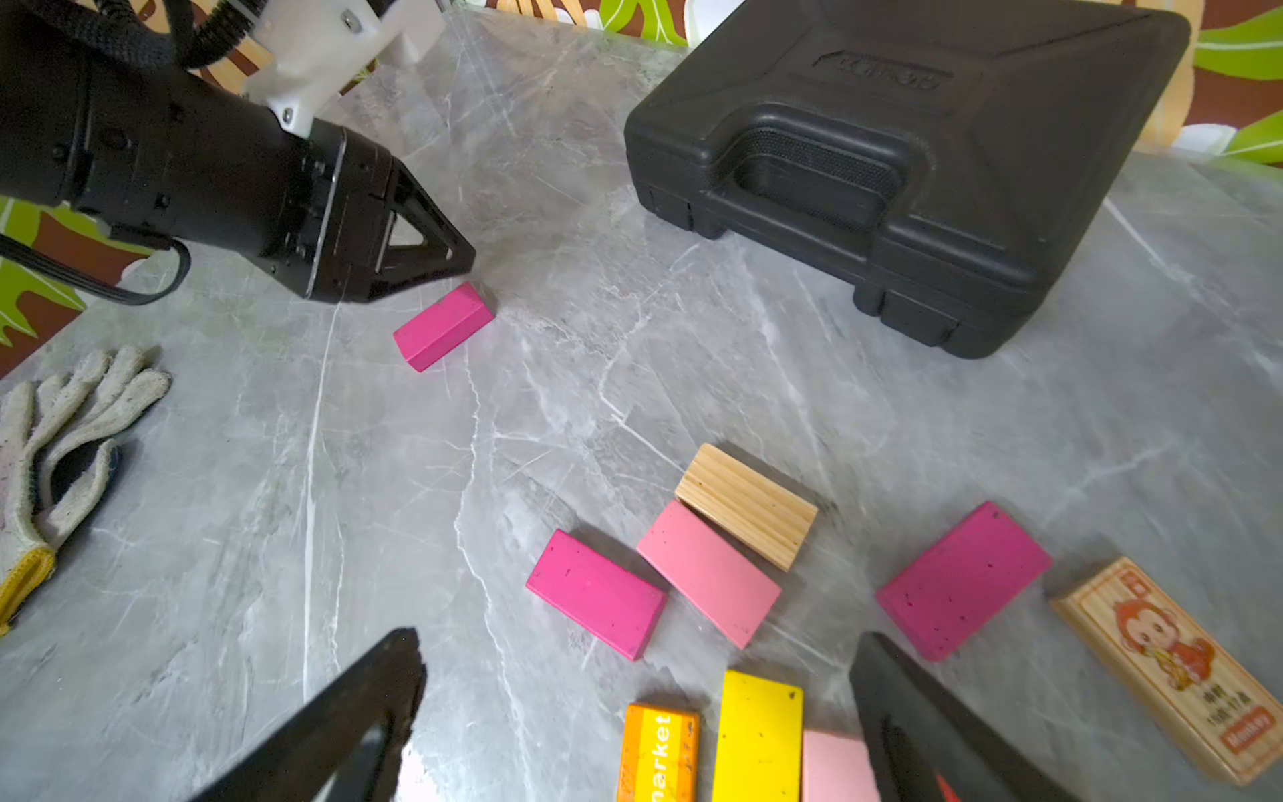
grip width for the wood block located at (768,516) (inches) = 1
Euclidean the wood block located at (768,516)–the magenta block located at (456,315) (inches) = 9
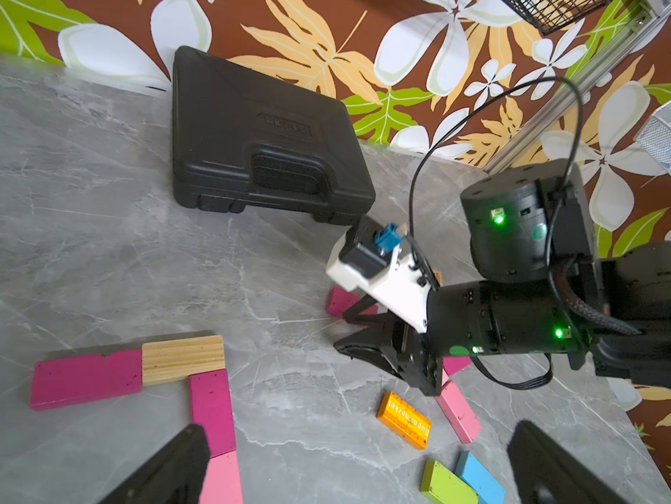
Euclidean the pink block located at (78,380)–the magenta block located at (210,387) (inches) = 3
